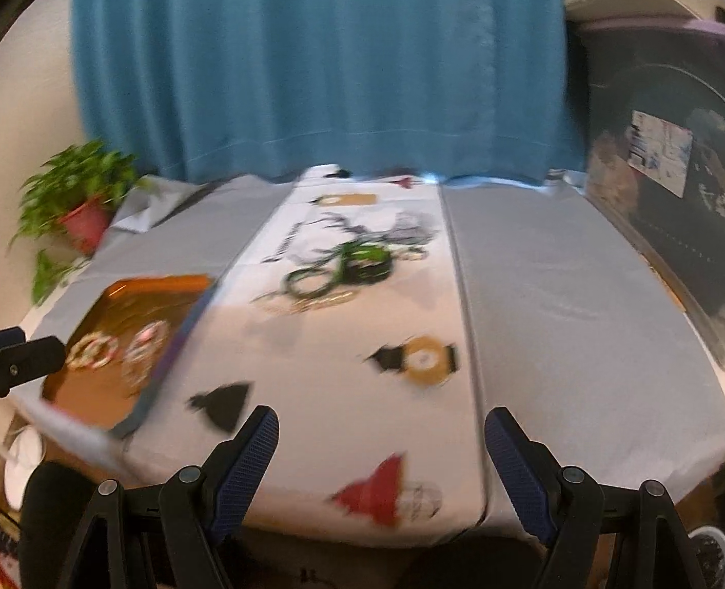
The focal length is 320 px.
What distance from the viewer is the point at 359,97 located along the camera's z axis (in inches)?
21.01

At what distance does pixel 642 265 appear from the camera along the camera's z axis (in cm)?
35.1

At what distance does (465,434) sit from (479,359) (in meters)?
0.08

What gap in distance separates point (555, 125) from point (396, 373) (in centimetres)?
60.0

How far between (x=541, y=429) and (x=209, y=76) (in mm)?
874

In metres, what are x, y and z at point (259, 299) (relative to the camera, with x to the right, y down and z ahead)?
(-0.123, 0.005, 0.365)

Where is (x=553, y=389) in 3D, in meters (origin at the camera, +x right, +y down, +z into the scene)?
(0.167, 0.080, 0.231)

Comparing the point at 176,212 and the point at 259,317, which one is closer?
the point at 259,317

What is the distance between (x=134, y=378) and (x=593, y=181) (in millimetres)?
886

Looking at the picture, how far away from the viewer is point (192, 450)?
0.21m

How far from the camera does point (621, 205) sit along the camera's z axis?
17.29 inches

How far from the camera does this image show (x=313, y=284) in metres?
0.38

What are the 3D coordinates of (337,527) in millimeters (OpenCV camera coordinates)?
(-19, 156, 170)

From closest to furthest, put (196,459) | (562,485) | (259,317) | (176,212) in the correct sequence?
(562,485), (196,459), (259,317), (176,212)

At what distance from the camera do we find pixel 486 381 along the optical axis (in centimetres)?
24.8

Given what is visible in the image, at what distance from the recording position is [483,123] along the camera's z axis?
20.53 inches

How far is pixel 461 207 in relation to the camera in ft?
1.72

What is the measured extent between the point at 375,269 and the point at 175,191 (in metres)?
0.59

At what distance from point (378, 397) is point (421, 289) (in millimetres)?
149

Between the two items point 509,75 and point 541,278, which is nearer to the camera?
point 541,278

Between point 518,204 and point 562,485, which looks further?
point 518,204

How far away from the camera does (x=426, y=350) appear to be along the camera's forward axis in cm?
28.4

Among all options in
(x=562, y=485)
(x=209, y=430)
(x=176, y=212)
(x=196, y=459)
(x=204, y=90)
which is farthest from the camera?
(x=176, y=212)
